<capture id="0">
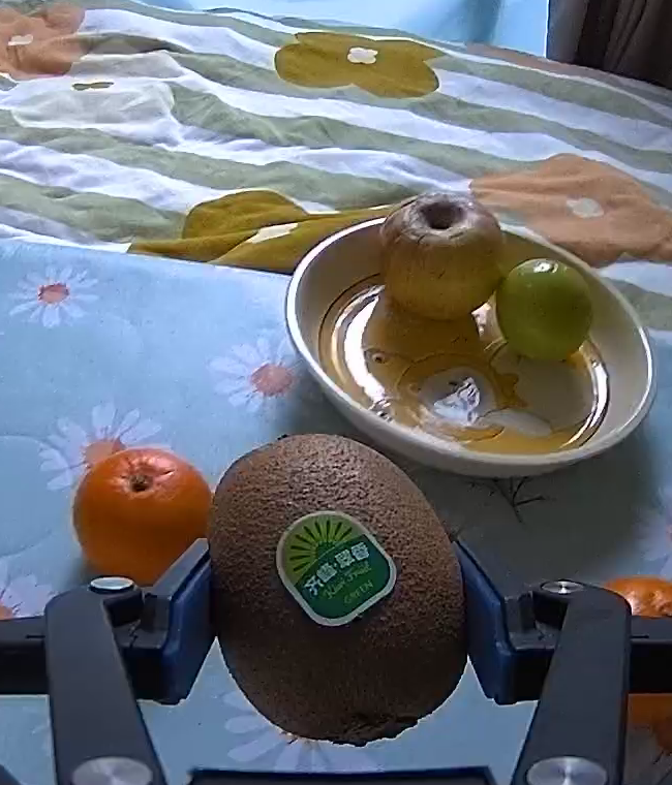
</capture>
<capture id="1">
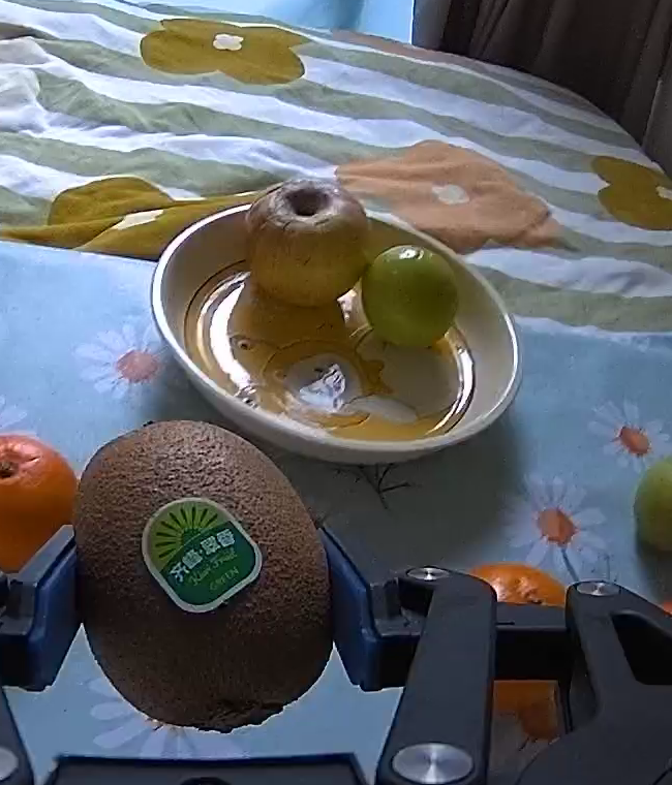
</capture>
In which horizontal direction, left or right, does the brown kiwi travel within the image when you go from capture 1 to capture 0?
right
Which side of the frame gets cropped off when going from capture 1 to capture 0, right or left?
right
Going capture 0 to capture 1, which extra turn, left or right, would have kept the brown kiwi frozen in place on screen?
left
